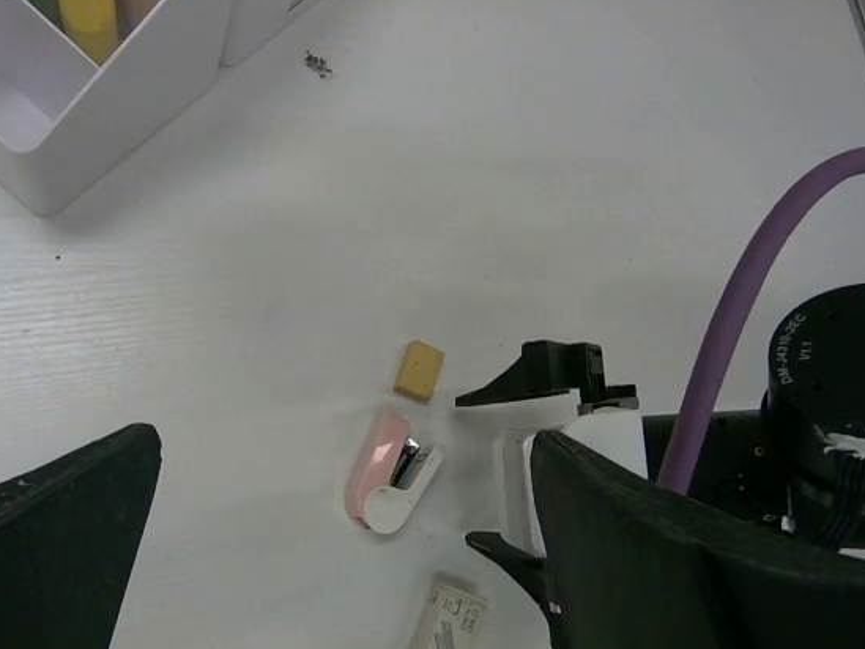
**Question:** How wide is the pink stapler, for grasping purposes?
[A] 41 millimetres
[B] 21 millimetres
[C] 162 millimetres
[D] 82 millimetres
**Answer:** A

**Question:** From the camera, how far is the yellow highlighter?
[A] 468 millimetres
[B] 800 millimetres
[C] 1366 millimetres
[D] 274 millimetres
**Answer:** D

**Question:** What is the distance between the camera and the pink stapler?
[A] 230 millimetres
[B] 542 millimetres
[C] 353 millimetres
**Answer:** C

